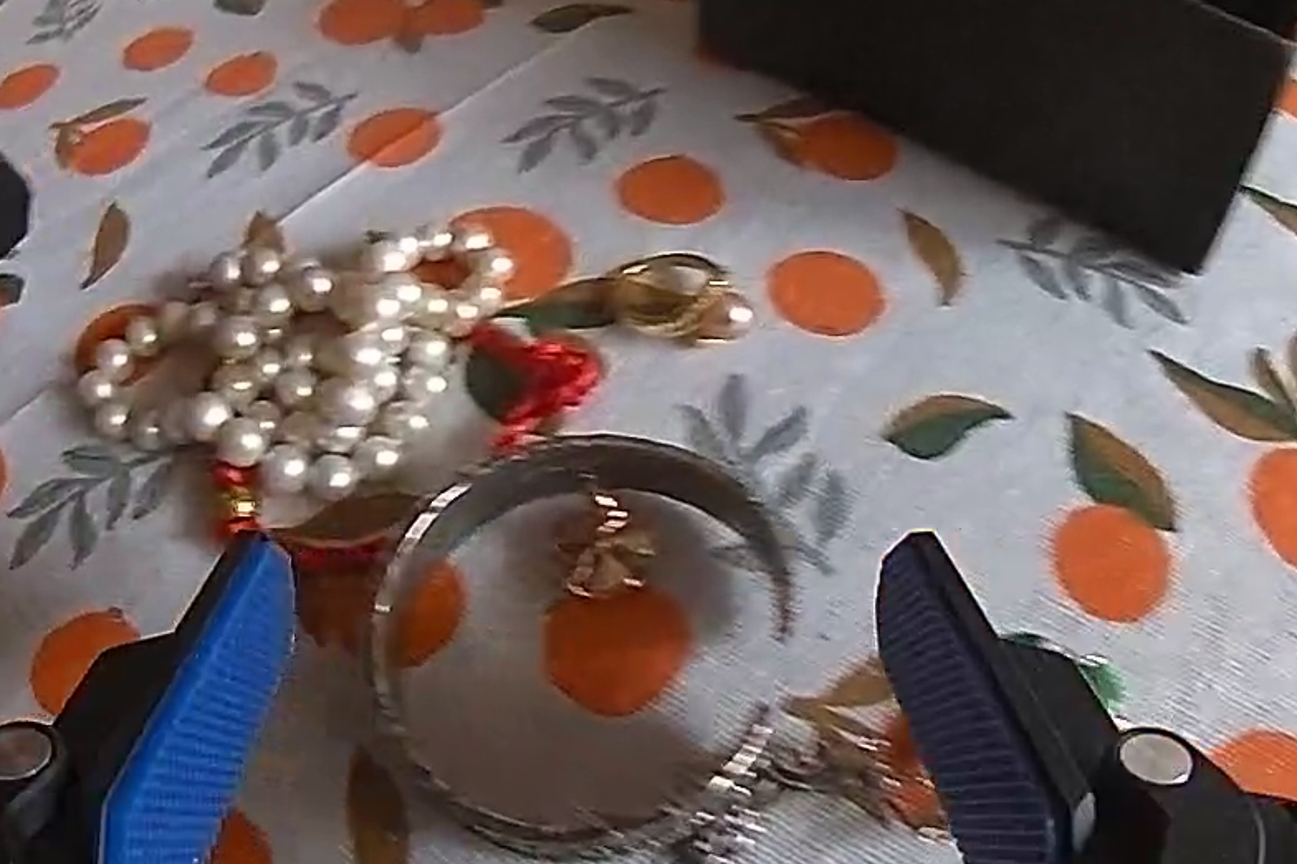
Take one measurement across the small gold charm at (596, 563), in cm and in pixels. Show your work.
Physical size: about 1.5 cm
Opposite edges: (577, 596), (629, 510)
Apparent size = sqrt((629 - 577)^2 + (596 - 510)^2) = 100 px
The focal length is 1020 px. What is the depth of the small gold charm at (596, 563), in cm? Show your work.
Distance = focal length * physical size / apparent size = 1020 * 1.5 / 100 = 15.3 cm
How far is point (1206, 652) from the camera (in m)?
0.127
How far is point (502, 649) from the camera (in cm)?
13.8
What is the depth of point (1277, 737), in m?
0.116
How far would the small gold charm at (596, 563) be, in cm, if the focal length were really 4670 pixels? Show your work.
Distance = focal length * physical size / apparent size = 4670 * 1.5 / 100 = 70.0 cm
